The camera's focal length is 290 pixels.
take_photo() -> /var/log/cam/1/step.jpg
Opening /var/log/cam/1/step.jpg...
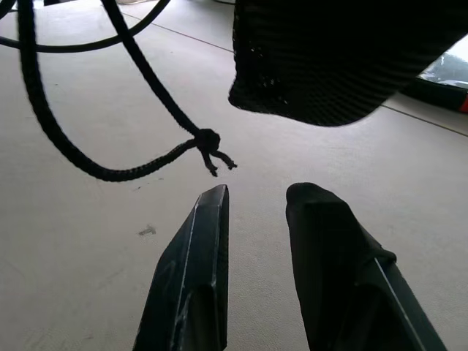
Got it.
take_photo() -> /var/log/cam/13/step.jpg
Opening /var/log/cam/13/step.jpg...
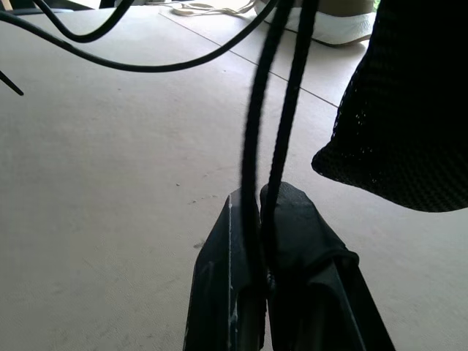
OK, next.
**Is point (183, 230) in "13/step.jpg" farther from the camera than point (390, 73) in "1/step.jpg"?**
Yep

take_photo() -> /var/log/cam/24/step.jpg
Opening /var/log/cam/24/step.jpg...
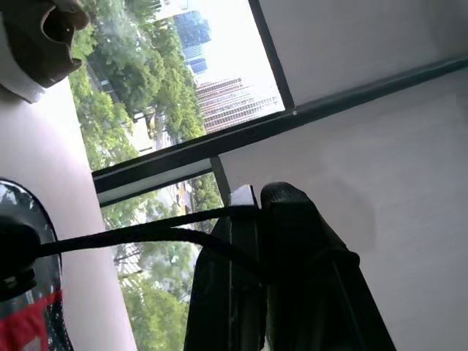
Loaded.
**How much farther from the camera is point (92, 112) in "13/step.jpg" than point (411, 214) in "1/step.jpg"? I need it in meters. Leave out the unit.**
0.101

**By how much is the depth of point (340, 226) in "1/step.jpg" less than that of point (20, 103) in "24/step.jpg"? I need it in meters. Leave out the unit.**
0.382

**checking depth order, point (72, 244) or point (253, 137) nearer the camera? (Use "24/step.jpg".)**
point (72, 244)

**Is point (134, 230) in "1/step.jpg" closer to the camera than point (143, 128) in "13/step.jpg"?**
Yep

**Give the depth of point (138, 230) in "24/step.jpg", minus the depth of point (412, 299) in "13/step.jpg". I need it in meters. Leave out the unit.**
-0.069

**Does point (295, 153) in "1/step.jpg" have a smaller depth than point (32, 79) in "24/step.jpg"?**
Yep

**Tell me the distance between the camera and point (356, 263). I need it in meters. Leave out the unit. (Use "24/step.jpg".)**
0.062

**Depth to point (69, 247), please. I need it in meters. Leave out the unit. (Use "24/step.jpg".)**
0.075

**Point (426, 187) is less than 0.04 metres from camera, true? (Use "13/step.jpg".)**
Nope

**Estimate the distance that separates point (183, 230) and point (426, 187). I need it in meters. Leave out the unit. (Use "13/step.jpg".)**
0.124

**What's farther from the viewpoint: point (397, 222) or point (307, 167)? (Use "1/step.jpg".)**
point (307, 167)

